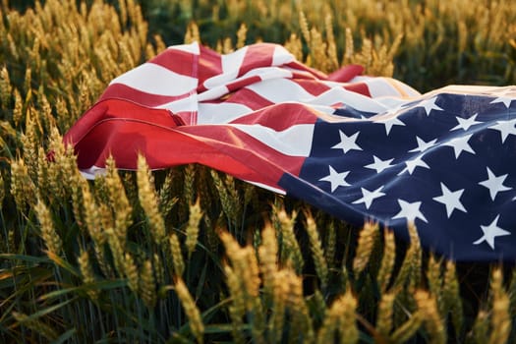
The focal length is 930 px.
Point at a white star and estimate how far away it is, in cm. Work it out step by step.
Position in the image: (450, 200)
Opposite edges: (440, 183), (464, 211)
Size in the image = sqrt((464 - 440)**2 + (211 - 183)**2) = 37 px
Real size ~ 5.3 cm
Distance from the camera = focal length * real size / size in the image = 930 * 5.3 / 37 = 133.2 cm
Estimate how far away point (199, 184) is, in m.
1.416
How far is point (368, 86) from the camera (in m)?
1.785
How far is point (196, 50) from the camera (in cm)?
187.7
